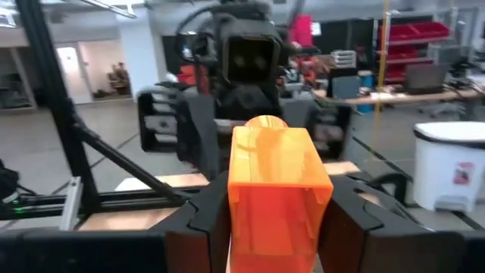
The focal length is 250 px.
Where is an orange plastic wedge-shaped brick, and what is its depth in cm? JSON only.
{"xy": [280, 186], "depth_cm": 7.9}
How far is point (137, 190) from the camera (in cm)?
68.2
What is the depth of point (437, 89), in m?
2.080
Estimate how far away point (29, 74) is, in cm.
469.3
